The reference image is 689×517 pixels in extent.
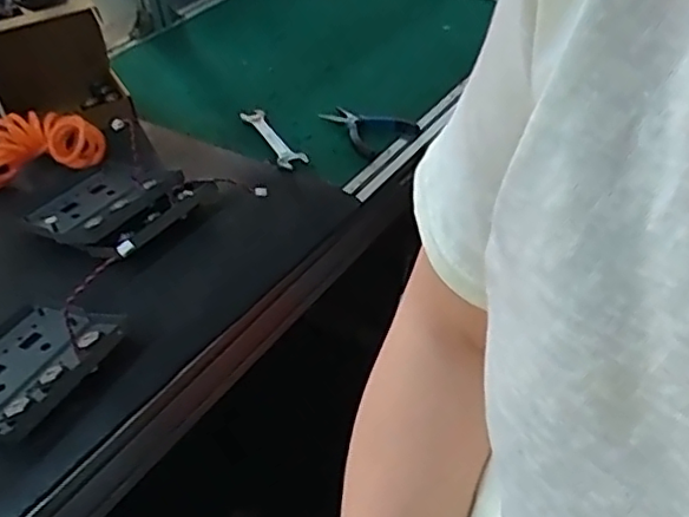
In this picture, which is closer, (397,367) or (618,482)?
(618,482)

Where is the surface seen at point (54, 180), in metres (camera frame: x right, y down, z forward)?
(-0.418, -0.112, 1.024)

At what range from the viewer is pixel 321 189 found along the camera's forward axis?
926 millimetres

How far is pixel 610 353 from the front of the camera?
188mm

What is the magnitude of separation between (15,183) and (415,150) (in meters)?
0.553

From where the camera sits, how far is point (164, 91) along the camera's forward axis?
1.142 metres

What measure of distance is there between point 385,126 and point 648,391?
90.3 cm

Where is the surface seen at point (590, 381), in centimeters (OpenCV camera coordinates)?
(6.9, 3.5, 19.0)

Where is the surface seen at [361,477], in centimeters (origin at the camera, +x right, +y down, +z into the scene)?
(0.9, 11.3, 34.7)

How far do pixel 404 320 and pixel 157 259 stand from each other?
50.3 cm

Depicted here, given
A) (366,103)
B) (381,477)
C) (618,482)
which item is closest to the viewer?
(618,482)

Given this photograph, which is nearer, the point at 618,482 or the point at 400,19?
the point at 618,482

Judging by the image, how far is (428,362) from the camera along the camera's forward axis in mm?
352

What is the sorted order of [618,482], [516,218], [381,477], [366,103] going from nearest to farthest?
[618,482], [516,218], [381,477], [366,103]

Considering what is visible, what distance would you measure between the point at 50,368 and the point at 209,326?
155mm

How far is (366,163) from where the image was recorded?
982mm

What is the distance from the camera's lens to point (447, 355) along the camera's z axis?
349 mm

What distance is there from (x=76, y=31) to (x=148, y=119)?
178mm

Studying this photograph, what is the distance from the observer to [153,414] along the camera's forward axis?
0.676 meters

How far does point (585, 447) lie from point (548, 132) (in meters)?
0.091

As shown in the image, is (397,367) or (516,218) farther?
(397,367)

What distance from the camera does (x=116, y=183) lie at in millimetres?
917

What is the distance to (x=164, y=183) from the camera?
2.854 ft
